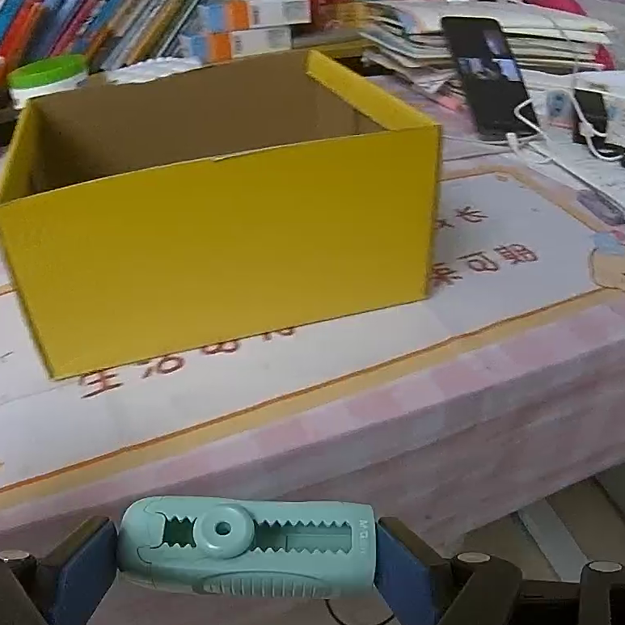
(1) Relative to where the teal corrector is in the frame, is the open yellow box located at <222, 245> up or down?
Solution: Up
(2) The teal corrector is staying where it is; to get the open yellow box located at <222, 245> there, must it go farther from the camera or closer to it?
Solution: Closer
